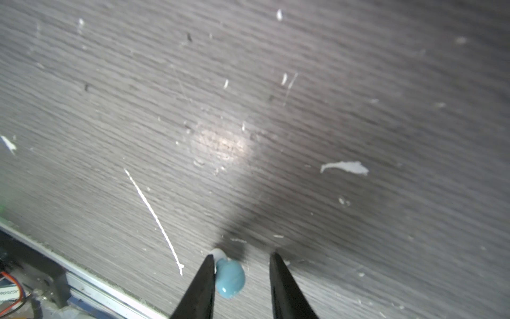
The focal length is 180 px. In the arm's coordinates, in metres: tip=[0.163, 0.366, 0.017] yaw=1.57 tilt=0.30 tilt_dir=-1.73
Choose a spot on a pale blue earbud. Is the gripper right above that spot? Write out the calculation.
Pale blue earbud: at (229, 278)
Spot straight below the gripper: (246, 262)
Error right in the image ~ -0.005 m
Error up in the image ~ 0.000 m
Image right, in the arm's axes = (cos(yaw), sin(yaw)) = (cos(1.57), sin(1.57)) = (0.001, 1.000)
Image up, in the arm's axes = (-sin(yaw), cos(yaw)) = (-1.000, 0.001)
Move = error right * image right + error up * image up = -0.005 * (0.001, 1.000) + 0.000 * (-1.000, 0.001) = (0.000, -0.005) m
Target = tip + move = (0.163, 0.366) + (0.000, -0.005) = (0.163, 0.361) m
Length of the move = sqrt(0.000**2 + (-0.005)**2) = 0.005 m
Lined up (within 0.02 m)? 0.005 < 0.02, so yes
